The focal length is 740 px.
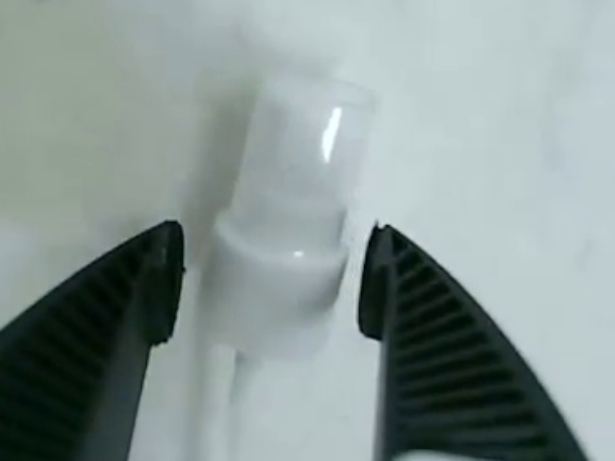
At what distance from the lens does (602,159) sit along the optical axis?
0.488 ft

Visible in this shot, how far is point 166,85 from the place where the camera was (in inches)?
4.99

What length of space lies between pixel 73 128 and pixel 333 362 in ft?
0.23

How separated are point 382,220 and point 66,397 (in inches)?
2.83

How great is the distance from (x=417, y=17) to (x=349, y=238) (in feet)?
0.14

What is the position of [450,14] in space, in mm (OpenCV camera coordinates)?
(25, -38, 132)

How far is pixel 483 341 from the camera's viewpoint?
106 millimetres

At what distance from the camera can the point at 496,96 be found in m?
0.14

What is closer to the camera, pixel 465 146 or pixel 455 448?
pixel 455 448

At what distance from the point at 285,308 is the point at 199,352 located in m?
0.03

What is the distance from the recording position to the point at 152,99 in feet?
0.42

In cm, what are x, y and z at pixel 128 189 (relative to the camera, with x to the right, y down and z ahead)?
(-3.3, -0.7, 13.3)

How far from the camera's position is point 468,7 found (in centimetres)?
13.2

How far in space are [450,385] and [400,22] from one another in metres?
0.07

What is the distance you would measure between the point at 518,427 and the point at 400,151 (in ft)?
0.20

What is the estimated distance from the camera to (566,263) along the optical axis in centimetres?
15.6

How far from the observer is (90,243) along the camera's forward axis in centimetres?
13.7

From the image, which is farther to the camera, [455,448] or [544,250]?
[544,250]

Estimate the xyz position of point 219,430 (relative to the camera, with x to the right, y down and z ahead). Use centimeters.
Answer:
(-1.9, 4.2, 15.9)

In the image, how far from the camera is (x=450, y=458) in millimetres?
85

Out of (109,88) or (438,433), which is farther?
(109,88)
